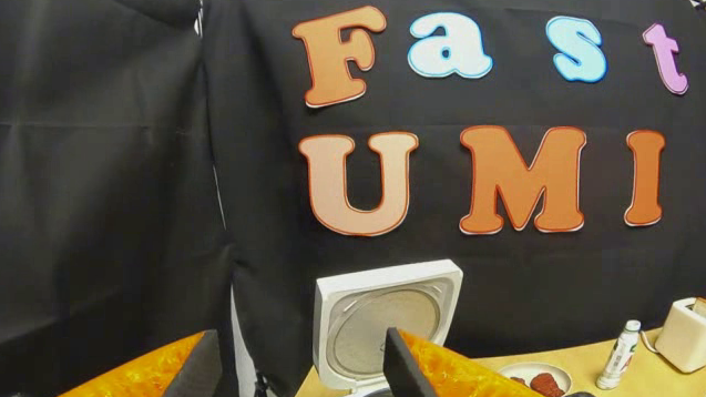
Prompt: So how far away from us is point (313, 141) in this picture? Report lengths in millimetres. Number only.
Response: 991

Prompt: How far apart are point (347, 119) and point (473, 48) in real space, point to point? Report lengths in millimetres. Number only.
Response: 434

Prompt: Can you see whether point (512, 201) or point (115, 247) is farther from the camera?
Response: point (512, 201)

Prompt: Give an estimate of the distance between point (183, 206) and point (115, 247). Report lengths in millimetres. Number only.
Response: 276

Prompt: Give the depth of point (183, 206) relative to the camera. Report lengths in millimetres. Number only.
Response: 888

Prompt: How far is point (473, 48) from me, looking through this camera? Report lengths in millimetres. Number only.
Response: 869

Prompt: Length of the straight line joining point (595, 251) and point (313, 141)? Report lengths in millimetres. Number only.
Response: 905

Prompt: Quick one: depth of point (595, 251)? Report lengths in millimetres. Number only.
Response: 831

